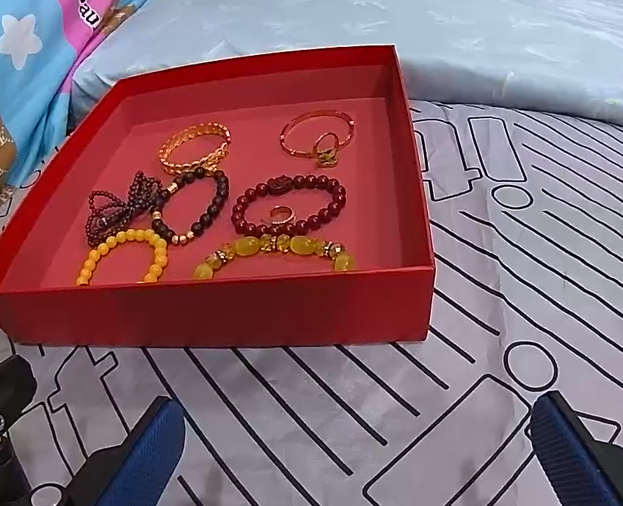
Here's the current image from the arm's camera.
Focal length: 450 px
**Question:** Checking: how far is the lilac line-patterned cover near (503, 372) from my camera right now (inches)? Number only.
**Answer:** 7.2

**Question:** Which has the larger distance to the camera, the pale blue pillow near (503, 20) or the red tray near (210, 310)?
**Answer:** pale blue pillow

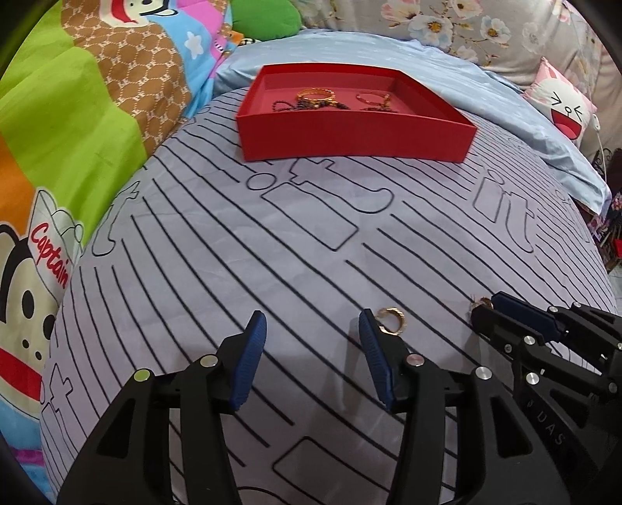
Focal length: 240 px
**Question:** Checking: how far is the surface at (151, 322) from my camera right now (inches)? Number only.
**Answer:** 4.9

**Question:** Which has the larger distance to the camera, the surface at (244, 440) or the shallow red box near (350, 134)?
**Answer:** shallow red box near (350, 134)

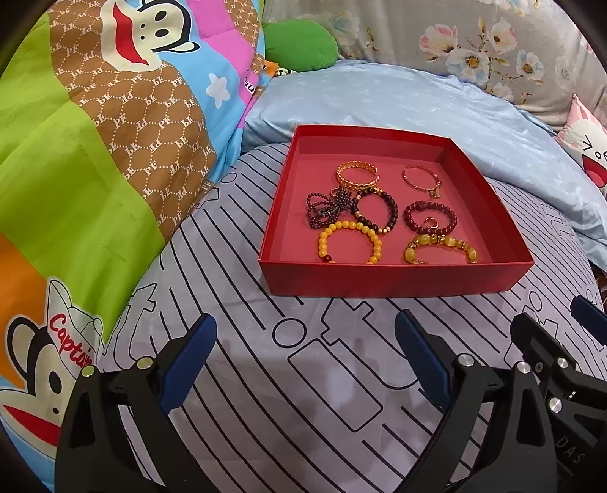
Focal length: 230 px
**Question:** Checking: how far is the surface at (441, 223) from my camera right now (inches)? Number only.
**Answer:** 9.2

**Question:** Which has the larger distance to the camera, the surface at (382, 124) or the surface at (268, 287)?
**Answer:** surface at (382, 124)

